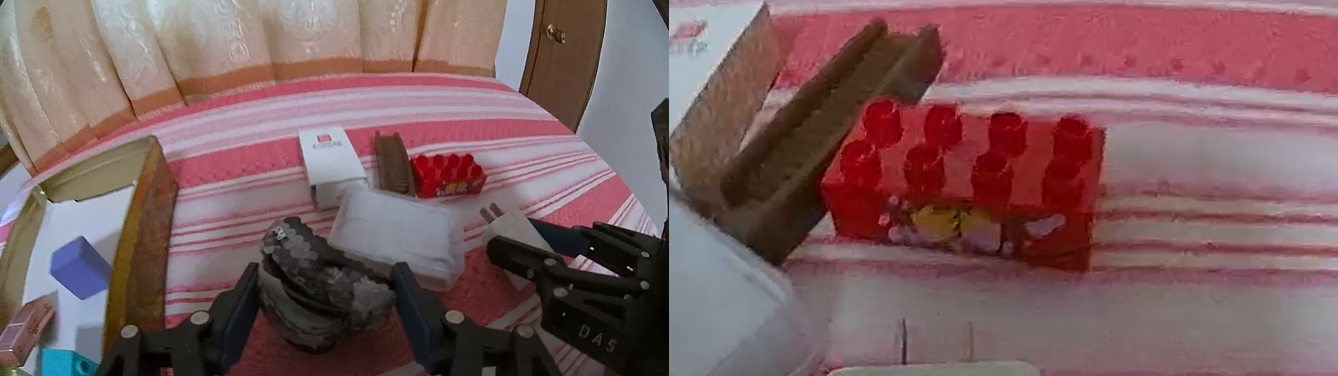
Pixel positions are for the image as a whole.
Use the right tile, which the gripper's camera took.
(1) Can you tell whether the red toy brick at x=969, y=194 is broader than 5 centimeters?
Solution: no
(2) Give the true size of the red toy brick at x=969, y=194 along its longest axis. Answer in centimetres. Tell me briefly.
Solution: Around 6.1 centimeters, longest side.
